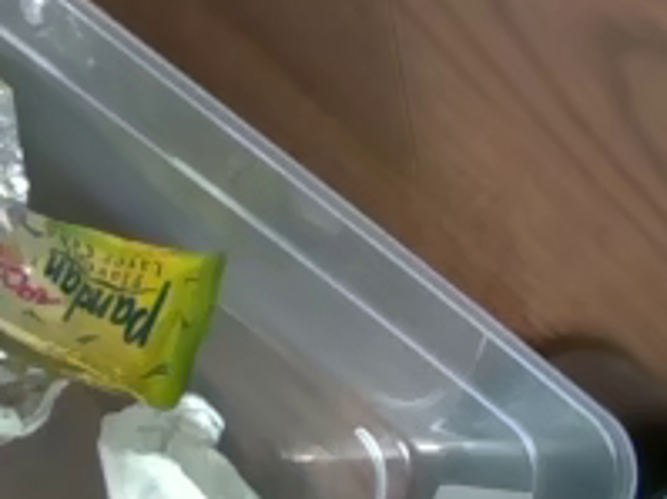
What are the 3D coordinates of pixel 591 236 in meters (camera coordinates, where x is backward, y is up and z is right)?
(-0.454, 0.004, 0.100)

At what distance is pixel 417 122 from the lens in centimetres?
42.6

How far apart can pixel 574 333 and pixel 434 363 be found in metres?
0.122

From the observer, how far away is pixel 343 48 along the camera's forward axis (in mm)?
417

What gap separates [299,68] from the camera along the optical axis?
0.407 metres

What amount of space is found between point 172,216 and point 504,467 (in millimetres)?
131

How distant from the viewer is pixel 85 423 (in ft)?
1.119

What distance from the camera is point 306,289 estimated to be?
0.334 metres

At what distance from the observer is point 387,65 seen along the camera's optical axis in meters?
0.424

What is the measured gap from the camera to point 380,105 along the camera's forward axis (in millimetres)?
420

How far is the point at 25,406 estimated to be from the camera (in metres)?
0.304

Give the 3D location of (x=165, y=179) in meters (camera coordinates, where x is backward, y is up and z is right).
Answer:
(-0.314, 0.020, -0.049)

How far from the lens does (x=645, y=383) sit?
1.485ft

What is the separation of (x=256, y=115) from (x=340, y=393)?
0.103m

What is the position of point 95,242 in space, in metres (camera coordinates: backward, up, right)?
(-0.331, 0.002, -0.074)

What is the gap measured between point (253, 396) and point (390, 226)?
86mm

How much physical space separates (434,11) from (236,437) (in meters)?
0.185
